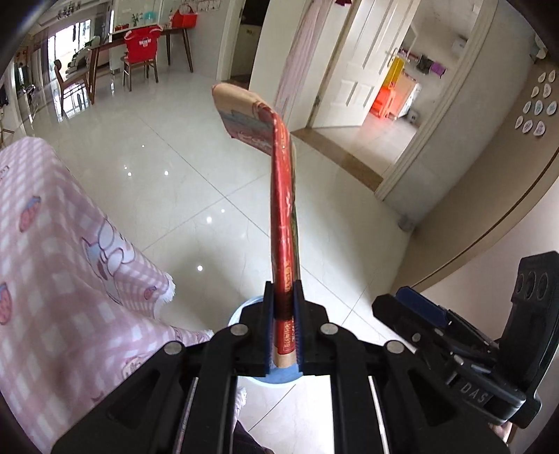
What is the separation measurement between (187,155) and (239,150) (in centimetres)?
33.6

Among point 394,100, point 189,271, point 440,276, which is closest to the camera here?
point 440,276

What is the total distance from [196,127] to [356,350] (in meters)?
1.643

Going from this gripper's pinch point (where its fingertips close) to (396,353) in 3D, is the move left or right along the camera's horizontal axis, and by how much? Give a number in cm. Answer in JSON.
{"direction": "right", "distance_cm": 4.0}

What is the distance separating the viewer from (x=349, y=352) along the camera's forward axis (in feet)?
0.209

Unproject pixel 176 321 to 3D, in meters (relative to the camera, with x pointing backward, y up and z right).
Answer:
(-0.667, -0.323, -0.382)

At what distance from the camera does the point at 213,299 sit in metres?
0.755

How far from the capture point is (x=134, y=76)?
1830 millimetres

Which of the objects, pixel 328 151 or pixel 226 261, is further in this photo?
pixel 328 151

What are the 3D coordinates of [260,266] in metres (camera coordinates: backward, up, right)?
(-0.883, -0.138, -0.087)

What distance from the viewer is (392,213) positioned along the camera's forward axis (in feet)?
4.344

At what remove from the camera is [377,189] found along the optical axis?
1361mm

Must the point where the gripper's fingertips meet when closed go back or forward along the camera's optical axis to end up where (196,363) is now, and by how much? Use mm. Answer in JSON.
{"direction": "back", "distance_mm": 66}

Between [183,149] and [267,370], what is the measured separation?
138.6cm

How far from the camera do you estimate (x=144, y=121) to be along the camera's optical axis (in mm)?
1291

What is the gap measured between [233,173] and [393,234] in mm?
1025

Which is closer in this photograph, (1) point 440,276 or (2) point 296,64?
(1) point 440,276

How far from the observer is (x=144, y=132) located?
121.1 cm

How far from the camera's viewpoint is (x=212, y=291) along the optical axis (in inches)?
30.39

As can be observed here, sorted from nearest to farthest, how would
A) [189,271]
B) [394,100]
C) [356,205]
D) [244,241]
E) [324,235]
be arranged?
[189,271], [244,241], [324,235], [356,205], [394,100]

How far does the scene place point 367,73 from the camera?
142.4cm

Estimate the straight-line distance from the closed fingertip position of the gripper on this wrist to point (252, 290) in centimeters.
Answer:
71.8

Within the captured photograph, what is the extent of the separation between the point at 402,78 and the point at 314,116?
6.682 feet

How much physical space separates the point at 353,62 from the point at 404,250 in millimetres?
1493

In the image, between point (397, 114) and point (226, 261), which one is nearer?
point (226, 261)

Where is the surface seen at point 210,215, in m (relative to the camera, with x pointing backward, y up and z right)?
(-0.961, 0.082, -0.329)

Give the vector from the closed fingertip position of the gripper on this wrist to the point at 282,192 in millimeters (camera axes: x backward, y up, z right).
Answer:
(17, 56, 0)
